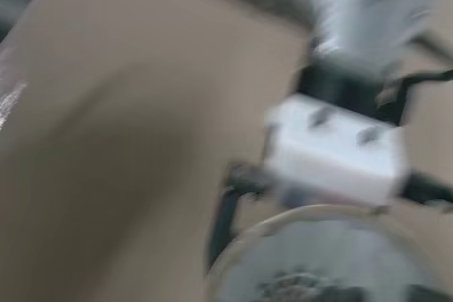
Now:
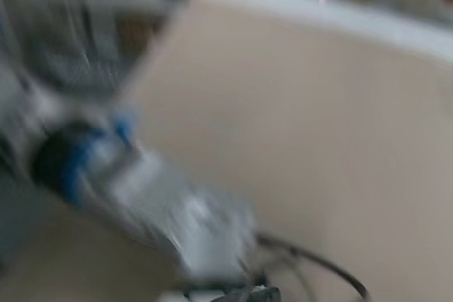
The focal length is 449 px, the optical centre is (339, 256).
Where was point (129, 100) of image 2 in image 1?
out of view
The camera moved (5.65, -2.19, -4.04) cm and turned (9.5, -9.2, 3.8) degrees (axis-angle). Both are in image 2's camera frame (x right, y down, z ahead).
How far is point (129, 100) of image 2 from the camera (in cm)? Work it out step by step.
In image 1: out of view, so can't triangulate
Estimated depth: about 45.9 cm
